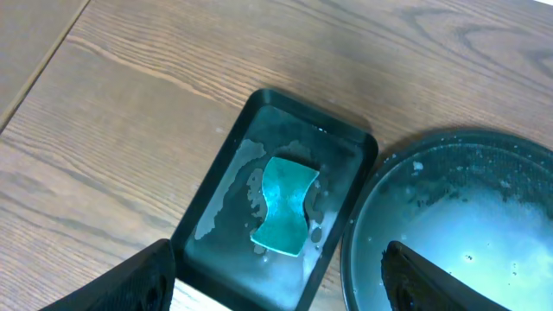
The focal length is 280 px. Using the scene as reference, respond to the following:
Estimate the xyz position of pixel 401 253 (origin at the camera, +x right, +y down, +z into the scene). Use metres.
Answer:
(0.036, 0.029, 0.083)

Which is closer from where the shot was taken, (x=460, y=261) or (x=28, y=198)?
(x=460, y=261)

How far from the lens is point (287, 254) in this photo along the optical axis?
13.66 inches

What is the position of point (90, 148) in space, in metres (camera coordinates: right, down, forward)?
(-0.286, -0.012, 0.423)

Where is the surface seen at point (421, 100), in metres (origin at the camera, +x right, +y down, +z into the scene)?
(0.211, -0.082, 0.414)

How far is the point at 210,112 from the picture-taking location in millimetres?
426

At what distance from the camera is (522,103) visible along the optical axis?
405 millimetres

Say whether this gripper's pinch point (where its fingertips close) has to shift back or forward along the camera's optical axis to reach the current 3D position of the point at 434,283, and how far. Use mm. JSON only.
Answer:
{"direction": "back", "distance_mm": 29}

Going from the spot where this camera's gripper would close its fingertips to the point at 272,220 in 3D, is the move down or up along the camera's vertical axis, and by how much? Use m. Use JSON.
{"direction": "down", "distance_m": 0.048}

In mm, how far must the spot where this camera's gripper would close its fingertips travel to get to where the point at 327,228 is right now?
297

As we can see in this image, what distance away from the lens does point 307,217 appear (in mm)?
382

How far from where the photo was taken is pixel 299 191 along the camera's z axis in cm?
36.3

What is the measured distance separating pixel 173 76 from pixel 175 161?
140mm

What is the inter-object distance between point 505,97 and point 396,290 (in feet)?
1.503

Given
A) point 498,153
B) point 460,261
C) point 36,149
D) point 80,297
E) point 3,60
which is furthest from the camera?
point 3,60

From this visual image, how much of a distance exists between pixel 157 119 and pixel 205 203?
0.501 feet

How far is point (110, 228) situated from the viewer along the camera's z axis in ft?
1.293

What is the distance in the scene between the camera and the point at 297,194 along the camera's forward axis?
36.2 cm

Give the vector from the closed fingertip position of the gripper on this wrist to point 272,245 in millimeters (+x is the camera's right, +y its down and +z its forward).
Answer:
(-7, 78, 252)

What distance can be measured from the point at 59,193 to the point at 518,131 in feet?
2.205

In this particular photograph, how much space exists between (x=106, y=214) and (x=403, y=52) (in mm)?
506

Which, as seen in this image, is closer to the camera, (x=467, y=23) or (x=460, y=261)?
(x=460, y=261)

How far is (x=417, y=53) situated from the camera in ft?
1.416

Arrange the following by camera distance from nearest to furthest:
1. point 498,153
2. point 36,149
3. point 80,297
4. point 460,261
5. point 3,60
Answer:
point 80,297 → point 460,261 → point 498,153 → point 36,149 → point 3,60

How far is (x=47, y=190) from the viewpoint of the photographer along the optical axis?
411mm

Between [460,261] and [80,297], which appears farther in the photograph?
[460,261]

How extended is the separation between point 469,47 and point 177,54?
1.509 feet
